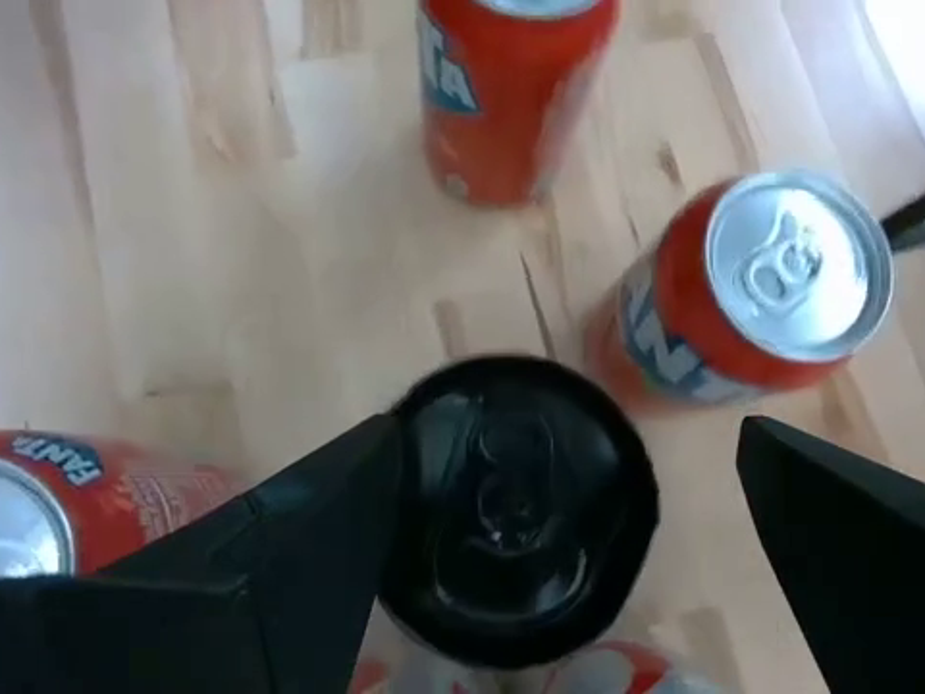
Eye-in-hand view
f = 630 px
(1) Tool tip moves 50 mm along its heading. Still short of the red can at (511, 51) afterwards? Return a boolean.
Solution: True
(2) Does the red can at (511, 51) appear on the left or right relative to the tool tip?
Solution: Left.
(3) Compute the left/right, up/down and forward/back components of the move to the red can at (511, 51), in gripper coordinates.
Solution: 15 mm left / 71 mm up / 107 mm forward.
